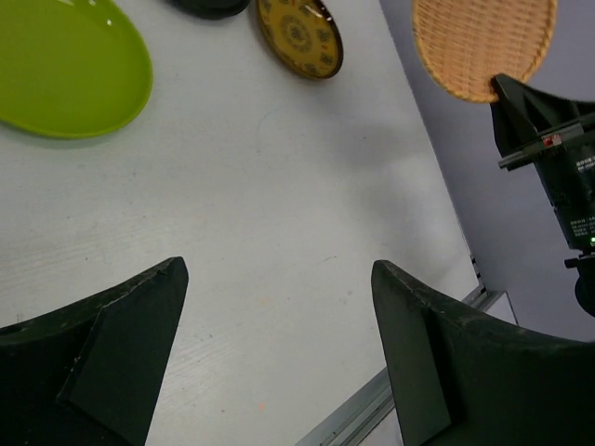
Measured from the camera, is point (574,178) farther than point (473,362)?
yes
In the actual world, point (44,33) is how far from point (574,178)? I need it in meters.
approximately 0.506 metres
which of point (486,243) and point (124,71) does the camera see from farther away
point (486,243)
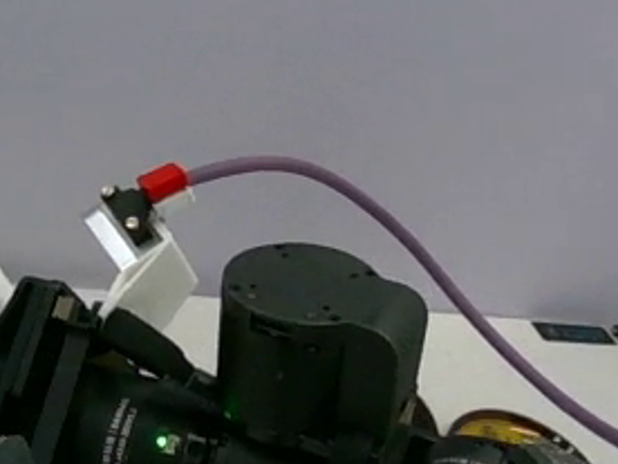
Measured from the camera, is point (594,142) farther than point (135,108)?
yes
In the actual world, point (274,36) is how far from point (135,108)? I need it in meters.
approximately 0.121 metres
which of point (585,433) and point (274,36) does the camera see from farther away
point (585,433)
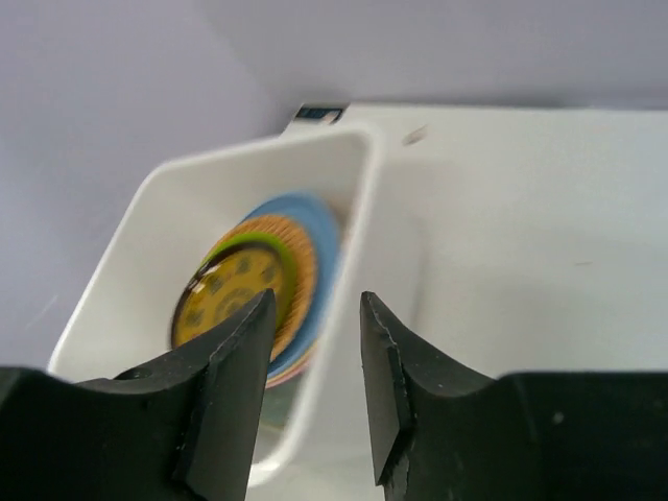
Measured from the camera, is point (219,183) farther than point (169,27)?
no
In the actual world, point (376,170) is how far from point (265,247)? I need it in meters.
approximately 0.170 metres
which of point (432,186) and point (353,71) does the camera see from farther away
point (353,71)
